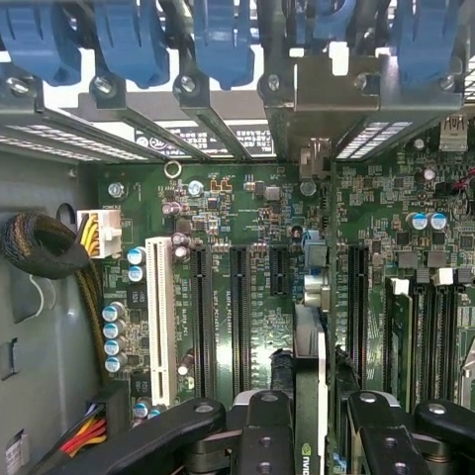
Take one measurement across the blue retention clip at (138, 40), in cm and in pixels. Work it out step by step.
Actual span ≈ 1.3 cm
Edge pixels: (101, 48), (164, 35)
Span in the image = √((164 − 101)² + (48 − 35)²) = 64 px
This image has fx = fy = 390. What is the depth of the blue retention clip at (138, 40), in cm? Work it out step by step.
Distance = focal length × actual span / span in the image = 390 × 1.3 / 64 = 7.9 cm
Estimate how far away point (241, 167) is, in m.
0.201
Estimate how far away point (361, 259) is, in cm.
20.1
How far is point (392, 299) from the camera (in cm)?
20.0
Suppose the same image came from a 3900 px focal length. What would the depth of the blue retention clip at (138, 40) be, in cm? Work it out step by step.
Distance = focal length × actual span / span in the image = 3900 × 1.3 / 64 = 79.2 cm
